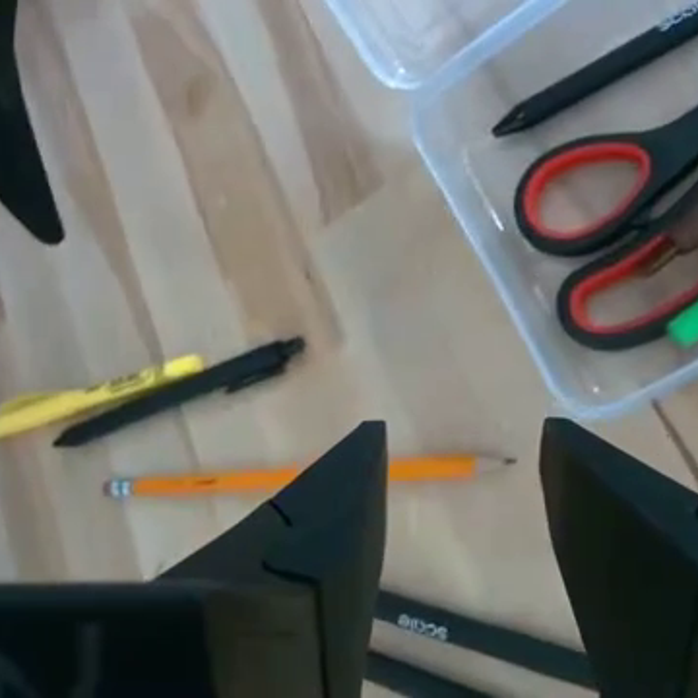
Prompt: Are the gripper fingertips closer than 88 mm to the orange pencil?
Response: No.

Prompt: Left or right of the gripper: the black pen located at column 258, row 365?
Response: Left.

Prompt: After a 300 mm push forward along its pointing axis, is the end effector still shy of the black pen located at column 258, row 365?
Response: No.

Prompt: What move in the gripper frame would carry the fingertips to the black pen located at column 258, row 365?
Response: Left: 77 mm, down: 43 mm and forward: 148 mm.

